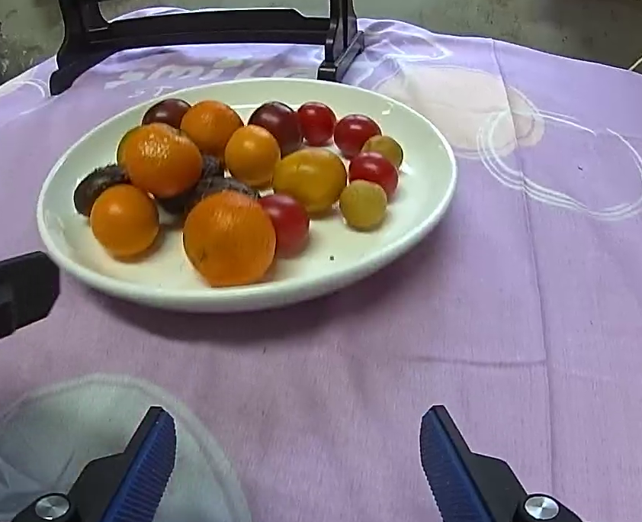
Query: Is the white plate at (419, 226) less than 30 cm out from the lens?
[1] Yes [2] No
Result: [1]
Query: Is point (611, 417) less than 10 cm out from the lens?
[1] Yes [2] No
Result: [2]
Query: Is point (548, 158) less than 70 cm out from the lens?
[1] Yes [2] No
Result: [1]
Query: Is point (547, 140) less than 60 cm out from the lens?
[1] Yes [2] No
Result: [1]
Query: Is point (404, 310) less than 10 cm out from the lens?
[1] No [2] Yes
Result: [1]
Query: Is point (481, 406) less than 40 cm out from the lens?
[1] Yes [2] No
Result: [1]
